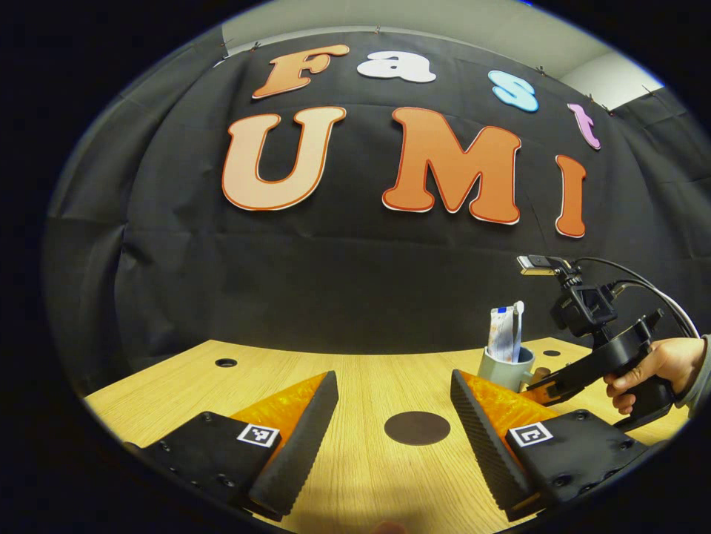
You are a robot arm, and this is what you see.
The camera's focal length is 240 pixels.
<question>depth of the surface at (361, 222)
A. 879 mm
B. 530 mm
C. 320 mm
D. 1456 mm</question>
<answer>B. 530 mm</answer>
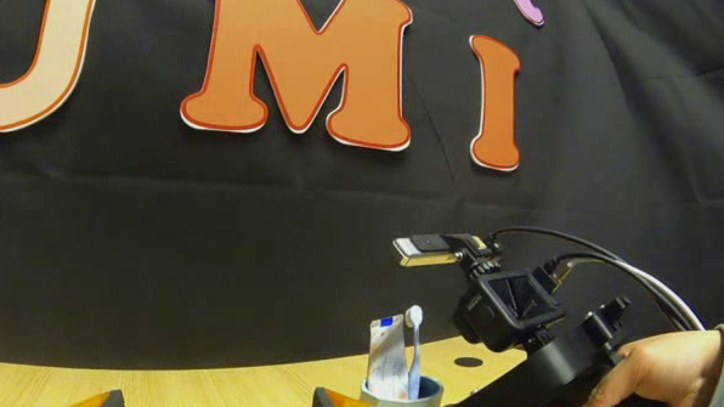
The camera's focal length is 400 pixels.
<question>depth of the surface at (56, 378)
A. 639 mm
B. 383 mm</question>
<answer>B. 383 mm</answer>
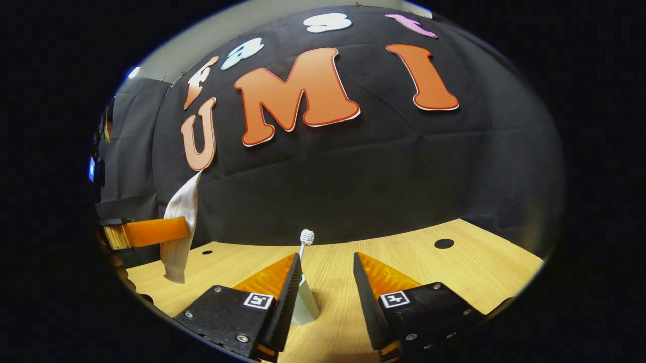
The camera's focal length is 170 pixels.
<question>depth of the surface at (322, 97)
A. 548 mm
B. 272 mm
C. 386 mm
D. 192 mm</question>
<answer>C. 386 mm</answer>
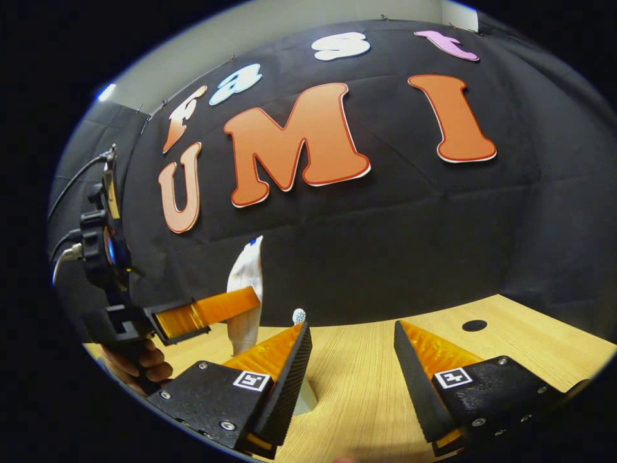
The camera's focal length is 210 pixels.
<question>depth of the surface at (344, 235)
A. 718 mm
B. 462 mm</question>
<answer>B. 462 mm</answer>
